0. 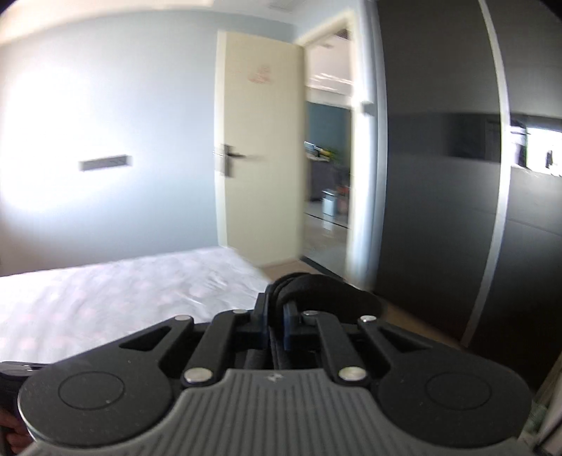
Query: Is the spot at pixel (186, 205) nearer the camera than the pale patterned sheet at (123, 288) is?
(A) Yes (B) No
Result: B
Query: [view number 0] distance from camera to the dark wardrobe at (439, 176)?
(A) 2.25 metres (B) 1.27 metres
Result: B
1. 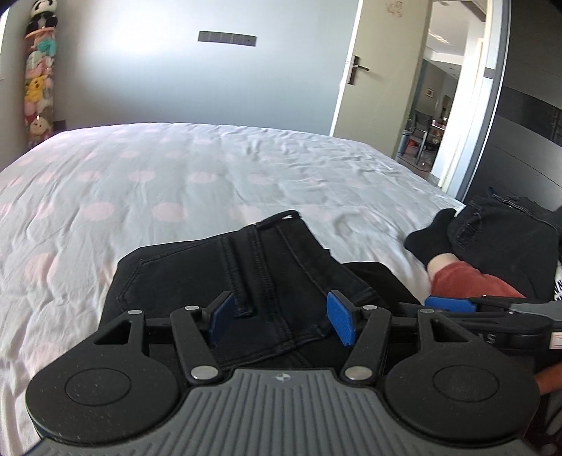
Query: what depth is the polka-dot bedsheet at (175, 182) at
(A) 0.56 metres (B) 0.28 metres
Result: A
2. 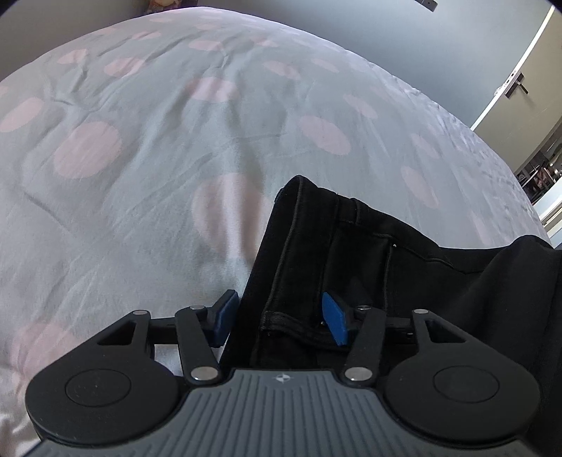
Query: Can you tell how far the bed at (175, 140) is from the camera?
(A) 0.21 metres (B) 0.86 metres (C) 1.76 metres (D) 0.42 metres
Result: A
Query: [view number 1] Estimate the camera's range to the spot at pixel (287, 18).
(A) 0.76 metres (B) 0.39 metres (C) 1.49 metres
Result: C
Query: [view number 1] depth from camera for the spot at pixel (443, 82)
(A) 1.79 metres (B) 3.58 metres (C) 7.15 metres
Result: B
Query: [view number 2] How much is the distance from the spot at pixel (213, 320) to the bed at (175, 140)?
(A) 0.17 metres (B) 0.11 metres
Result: A
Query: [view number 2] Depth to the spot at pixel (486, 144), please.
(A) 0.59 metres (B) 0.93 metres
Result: B
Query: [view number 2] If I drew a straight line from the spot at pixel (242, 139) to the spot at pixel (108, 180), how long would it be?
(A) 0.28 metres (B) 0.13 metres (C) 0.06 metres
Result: B
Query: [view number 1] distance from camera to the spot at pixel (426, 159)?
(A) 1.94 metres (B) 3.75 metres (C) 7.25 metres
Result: B
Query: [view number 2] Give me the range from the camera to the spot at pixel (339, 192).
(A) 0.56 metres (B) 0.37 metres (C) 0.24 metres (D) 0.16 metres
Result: C
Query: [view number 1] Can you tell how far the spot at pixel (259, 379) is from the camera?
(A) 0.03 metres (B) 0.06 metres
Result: B
